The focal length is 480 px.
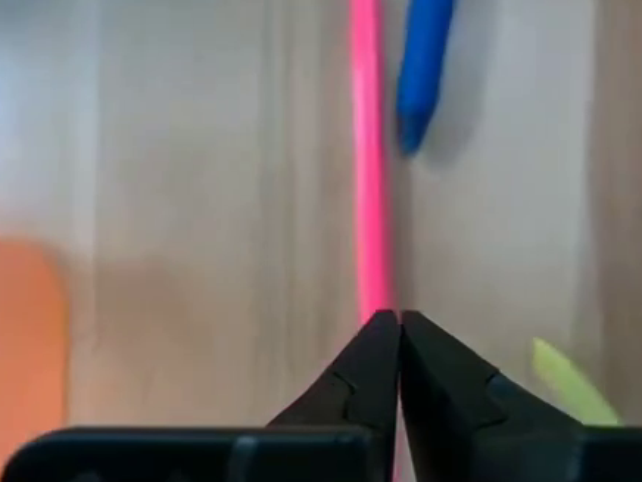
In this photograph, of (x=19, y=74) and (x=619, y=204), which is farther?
(x=19, y=74)

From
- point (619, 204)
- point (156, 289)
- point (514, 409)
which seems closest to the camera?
point (514, 409)

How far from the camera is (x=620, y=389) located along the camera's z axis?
0.124m

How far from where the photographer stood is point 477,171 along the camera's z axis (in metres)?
0.128

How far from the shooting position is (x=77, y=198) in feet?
0.480

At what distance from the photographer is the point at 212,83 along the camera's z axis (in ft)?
0.456

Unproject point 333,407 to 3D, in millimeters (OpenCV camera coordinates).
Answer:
(2, 22, 62)

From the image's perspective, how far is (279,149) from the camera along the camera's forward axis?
137 millimetres

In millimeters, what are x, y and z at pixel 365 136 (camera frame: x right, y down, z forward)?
(13, -29, 131)

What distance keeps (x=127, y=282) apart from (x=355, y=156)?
76 millimetres

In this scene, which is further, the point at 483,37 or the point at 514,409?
the point at 483,37

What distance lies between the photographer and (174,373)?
143 mm

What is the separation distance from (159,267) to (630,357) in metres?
0.136

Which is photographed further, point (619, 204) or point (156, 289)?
point (156, 289)

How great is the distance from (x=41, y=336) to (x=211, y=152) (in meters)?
0.076

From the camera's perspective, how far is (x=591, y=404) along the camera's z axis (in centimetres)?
12.5

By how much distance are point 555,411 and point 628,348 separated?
0.275 feet

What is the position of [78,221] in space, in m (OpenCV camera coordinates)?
(-0.071, -0.006, 0.146)

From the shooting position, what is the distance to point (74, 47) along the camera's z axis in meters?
0.145

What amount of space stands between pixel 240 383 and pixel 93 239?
0.199ft

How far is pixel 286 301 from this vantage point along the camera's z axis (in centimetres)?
13.8

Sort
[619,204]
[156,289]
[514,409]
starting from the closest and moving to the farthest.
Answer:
1. [514,409]
2. [619,204]
3. [156,289]

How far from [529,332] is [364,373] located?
7.6 cm
